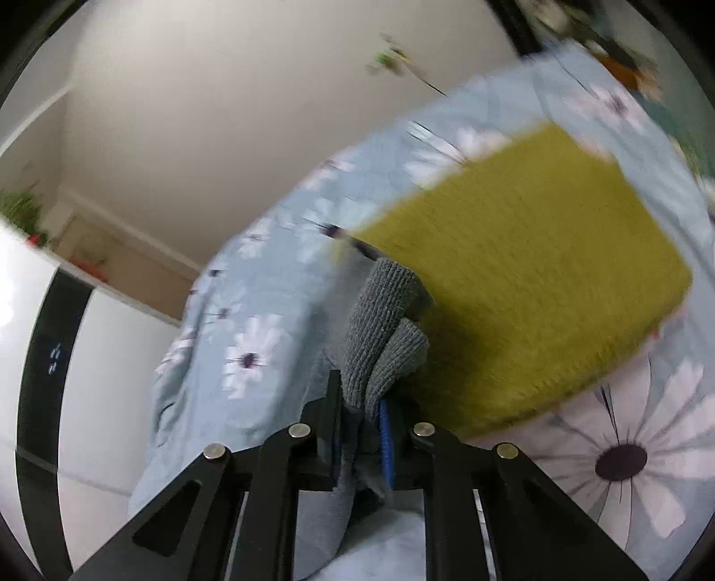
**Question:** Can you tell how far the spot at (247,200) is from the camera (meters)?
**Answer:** 1.961 metres

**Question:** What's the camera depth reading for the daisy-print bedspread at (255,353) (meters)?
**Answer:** 0.337 metres

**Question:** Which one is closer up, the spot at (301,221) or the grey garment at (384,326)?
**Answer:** the grey garment at (384,326)

